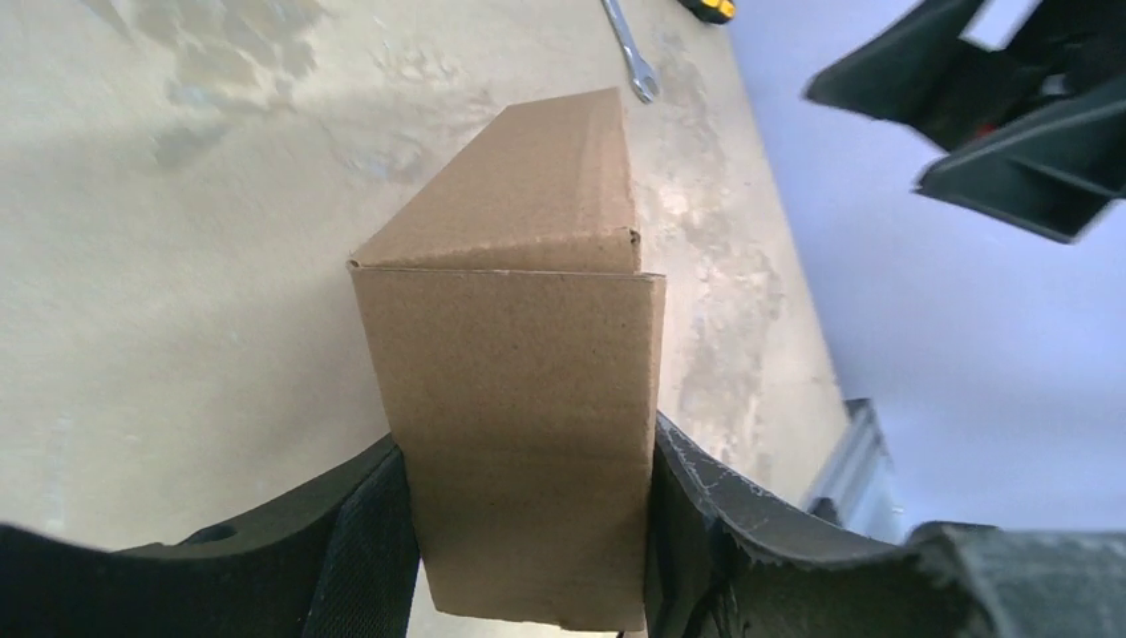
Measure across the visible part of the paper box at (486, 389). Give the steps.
Real span: about 5.2 cm
Edge pixels: (387, 415), (660, 346)
Span in the image = sqrt((660 - 387)^2 + (415 - 346)^2) = 282 px
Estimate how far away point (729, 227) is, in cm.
53.2
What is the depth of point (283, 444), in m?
0.223
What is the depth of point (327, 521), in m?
0.077
